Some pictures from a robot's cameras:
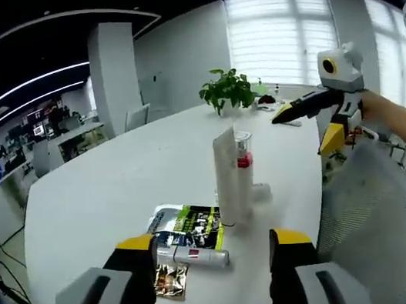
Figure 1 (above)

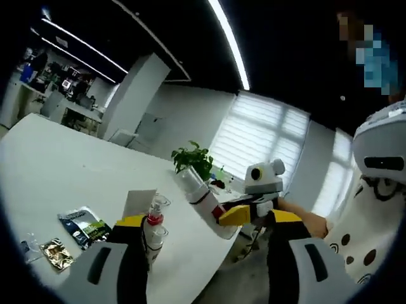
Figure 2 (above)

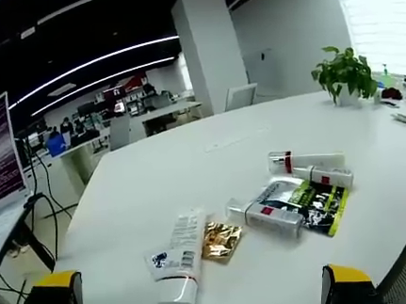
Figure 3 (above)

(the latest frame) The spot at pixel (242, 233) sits 26.7 centimeters from the camera.
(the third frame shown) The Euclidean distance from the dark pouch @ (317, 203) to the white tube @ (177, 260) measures 22.8 centimeters.
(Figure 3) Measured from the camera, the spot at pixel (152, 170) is 60.9 centimeters away.
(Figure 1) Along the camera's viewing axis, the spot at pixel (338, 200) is 23.7 centimeters out.
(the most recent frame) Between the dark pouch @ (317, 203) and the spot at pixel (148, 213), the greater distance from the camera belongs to the spot at pixel (148, 213).
